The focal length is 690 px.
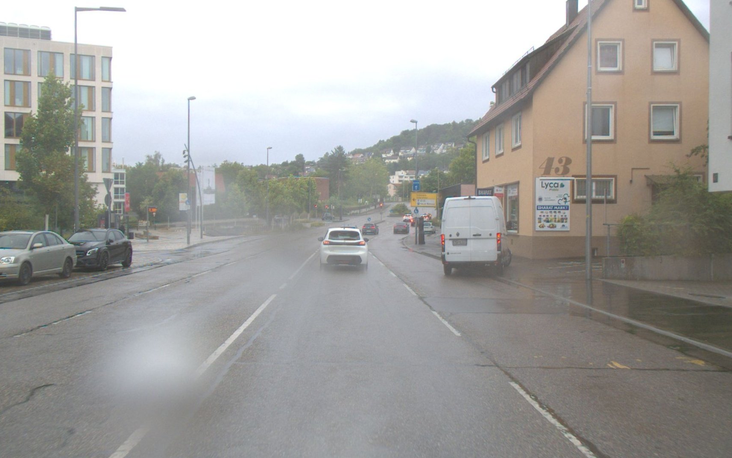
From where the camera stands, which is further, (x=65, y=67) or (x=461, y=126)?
(x=65, y=67)

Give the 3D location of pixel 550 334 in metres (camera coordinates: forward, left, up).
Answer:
(10.10, -2.69, -1.47)

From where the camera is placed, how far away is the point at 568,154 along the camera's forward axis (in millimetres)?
30369

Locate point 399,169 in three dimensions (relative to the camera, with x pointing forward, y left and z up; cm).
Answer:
(5920, -285, 483)

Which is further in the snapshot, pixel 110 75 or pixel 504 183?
pixel 110 75

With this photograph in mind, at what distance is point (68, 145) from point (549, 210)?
22.9m

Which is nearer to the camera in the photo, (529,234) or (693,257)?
(693,257)

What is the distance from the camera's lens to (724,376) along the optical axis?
7412mm

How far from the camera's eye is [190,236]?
5274 centimetres

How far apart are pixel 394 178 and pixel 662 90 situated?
1212 inches

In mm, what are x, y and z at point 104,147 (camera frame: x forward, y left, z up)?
(77727, 29569, 8815)

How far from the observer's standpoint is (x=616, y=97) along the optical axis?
30.4 m

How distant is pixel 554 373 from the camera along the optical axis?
7.49 meters

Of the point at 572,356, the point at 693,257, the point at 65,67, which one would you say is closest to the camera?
the point at 572,356

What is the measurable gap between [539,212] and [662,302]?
891cm

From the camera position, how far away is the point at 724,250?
2339 cm

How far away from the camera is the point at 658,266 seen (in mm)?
21708

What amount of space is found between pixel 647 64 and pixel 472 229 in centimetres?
1389

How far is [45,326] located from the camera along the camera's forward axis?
10.9 metres

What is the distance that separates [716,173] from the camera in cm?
1591

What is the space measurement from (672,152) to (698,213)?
27.2 ft

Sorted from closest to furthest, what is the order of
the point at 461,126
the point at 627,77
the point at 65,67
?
the point at 627,77 → the point at 461,126 → the point at 65,67

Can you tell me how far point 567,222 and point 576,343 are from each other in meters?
21.9
